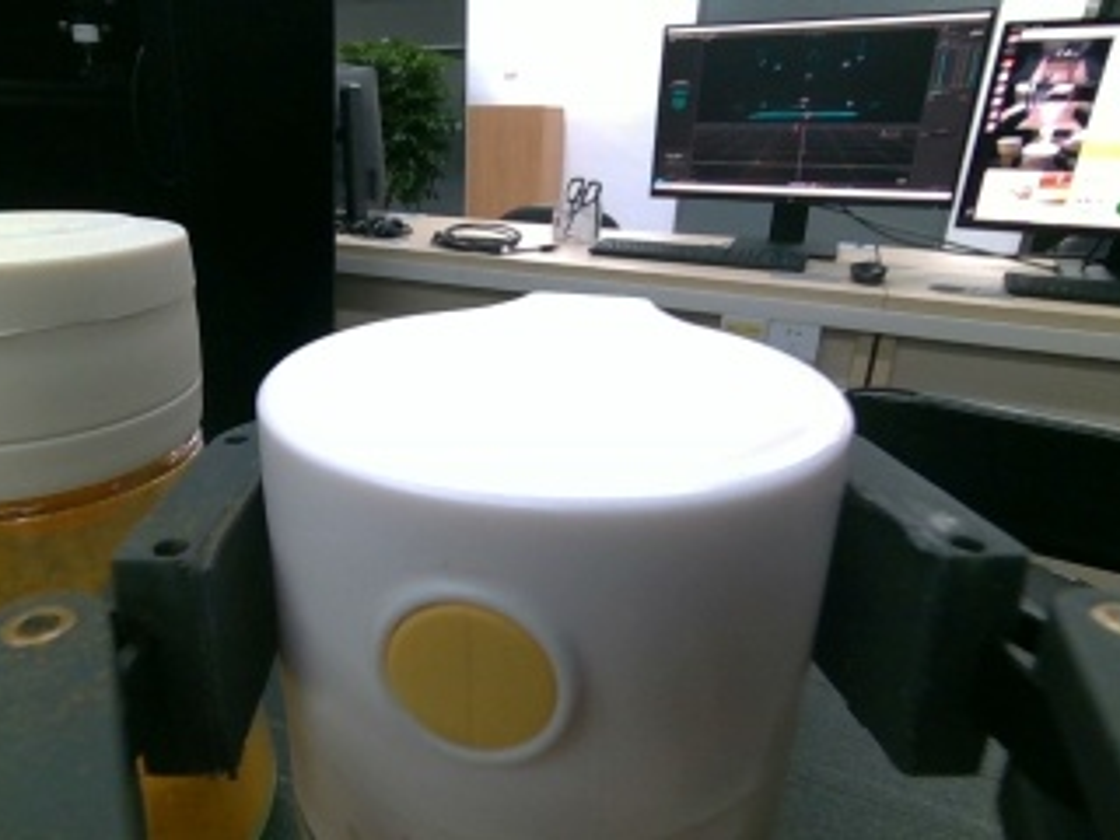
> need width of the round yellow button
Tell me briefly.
Best guess: 1.5cm.
